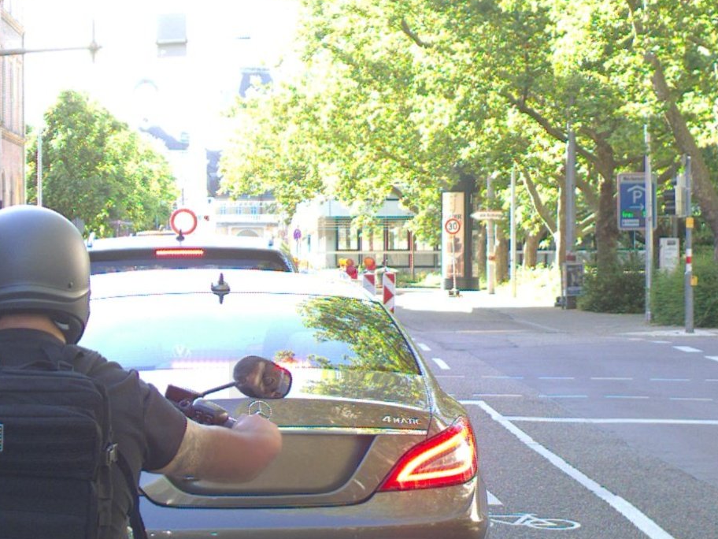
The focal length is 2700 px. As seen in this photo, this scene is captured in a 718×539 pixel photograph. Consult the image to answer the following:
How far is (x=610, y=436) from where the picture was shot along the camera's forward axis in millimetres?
22833

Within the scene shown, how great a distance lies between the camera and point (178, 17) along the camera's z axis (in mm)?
51741

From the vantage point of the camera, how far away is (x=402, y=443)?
942 cm

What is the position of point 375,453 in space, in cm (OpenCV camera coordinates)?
(6, 63, 923)

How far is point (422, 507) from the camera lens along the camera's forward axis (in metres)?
9.19

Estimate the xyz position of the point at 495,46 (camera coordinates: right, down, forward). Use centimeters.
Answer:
(352, -571, 6984)

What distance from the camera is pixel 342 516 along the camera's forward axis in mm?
9137

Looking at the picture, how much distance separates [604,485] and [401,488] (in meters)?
8.61

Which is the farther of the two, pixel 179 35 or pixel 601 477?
pixel 179 35

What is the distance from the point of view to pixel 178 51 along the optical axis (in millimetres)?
51754

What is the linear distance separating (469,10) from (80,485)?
220 ft

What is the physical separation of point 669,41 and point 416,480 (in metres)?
47.6

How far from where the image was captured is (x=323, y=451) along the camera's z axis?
9062 mm

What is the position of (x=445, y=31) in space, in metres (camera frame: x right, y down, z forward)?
(2.44, -6.71, 76.54)

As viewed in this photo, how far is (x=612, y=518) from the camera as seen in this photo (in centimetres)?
1552

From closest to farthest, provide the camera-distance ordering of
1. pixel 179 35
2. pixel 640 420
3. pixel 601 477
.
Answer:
1. pixel 601 477
2. pixel 640 420
3. pixel 179 35

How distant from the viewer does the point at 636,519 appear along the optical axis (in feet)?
50.8

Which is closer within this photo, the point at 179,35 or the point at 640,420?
the point at 640,420

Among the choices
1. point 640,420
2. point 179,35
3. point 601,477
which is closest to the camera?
point 601,477

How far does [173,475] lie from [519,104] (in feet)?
227

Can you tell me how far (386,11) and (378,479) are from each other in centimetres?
6690

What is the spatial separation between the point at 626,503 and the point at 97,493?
11878mm
